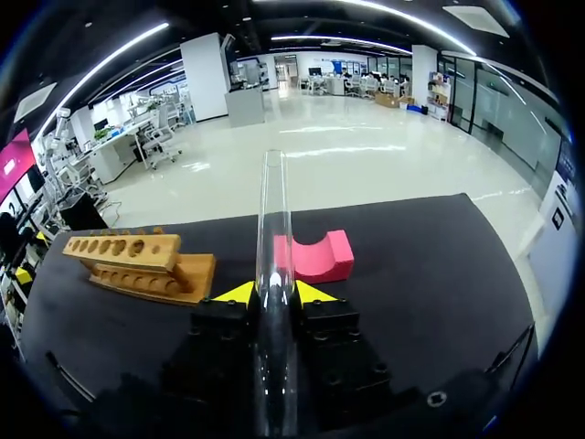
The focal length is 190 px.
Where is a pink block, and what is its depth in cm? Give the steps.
Location: (320, 259)
Edges: (319, 241), (327, 282)
Apparent span = √((327 − 319)² + (282 − 241)²) = 42 px
Actual span ≈ 4.5 cm
Depth = focal length × actual span ÷ apparent span = 190 × 4.5 ÷ 42 = 20.4 cm
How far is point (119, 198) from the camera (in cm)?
199.2
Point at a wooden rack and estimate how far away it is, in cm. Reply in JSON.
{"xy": [138, 261], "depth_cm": 13.2}
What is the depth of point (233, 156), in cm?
243.8
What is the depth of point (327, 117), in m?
3.48
